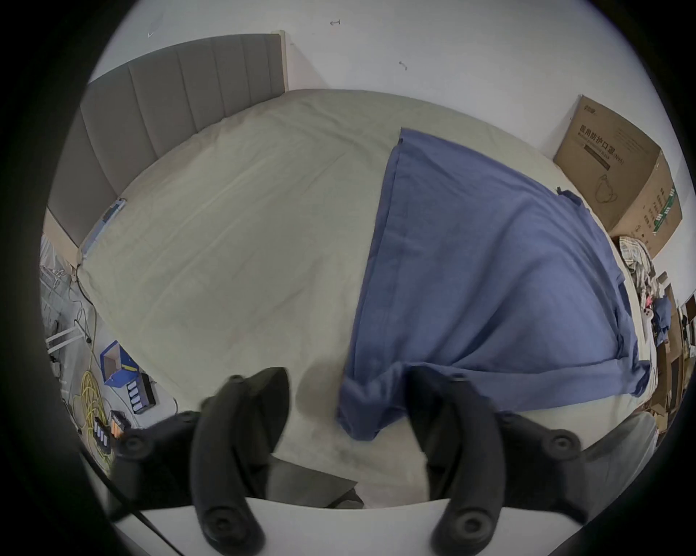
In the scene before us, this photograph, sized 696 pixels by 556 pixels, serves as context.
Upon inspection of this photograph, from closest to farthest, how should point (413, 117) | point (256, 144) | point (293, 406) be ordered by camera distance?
point (293, 406)
point (256, 144)
point (413, 117)

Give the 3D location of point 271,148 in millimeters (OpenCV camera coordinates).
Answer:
(-130, -221, 287)

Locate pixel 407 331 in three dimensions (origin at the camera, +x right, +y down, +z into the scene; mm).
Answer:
(41, 37, 136)

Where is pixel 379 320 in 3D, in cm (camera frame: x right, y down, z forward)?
(2.1, 2.9, 14.0)

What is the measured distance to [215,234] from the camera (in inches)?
7.13

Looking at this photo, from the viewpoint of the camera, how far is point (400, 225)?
0.191 meters

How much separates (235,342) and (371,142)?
352mm

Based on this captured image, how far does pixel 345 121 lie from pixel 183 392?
0.518 metres

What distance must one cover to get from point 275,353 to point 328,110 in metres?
0.591

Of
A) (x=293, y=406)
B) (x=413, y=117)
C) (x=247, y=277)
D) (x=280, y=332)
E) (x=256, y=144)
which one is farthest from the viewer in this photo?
(x=413, y=117)

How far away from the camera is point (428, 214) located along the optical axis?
0.662 feet

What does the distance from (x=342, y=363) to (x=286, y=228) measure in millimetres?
130

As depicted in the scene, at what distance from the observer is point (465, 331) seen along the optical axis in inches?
5.33

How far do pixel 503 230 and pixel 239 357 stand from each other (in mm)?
294

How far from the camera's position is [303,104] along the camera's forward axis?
488 mm

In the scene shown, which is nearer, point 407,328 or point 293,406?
point 293,406

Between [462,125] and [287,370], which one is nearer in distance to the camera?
[287,370]

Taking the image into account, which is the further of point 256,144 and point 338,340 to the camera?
point 256,144

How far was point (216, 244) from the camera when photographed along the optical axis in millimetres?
174

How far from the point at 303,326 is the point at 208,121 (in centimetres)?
77.6

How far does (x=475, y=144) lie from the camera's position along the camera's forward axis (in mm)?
376

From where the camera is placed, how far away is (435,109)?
22.79 inches

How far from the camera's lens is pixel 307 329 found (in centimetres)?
13.6
